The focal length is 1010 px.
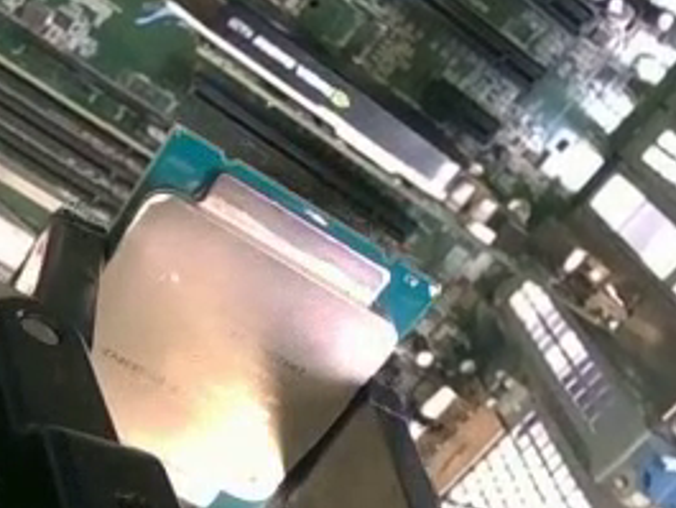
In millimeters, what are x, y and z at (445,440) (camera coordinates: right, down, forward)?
(39, 69, 376)

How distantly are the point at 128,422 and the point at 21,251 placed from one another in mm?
211

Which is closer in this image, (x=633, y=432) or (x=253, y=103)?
(x=633, y=432)

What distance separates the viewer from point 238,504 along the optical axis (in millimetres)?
154

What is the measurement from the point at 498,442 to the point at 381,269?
22.4 centimetres

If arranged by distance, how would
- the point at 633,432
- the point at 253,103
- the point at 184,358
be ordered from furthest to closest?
the point at 253,103 > the point at 633,432 > the point at 184,358

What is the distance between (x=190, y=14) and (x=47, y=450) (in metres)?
0.183

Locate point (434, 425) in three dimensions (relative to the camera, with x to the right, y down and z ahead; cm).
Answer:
(3.5, 6.3, 37.4)

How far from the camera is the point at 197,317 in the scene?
0.452ft

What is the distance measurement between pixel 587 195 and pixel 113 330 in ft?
0.832

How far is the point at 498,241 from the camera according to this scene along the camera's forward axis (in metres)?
0.290

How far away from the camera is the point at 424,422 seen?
0.373 metres

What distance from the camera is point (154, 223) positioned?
0.134m

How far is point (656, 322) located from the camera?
0.297 metres

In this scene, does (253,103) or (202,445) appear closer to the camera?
(202,445)

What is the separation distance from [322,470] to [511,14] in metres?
0.220

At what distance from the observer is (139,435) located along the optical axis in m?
0.144

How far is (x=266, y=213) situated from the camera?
5.46 inches

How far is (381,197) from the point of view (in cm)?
35.0

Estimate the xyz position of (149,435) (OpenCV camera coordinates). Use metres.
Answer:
(-0.027, 0.026, 0.144)

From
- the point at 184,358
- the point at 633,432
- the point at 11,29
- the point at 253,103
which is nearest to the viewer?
the point at 184,358

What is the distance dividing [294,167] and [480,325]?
9.3 cm

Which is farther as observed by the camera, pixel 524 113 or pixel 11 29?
pixel 524 113
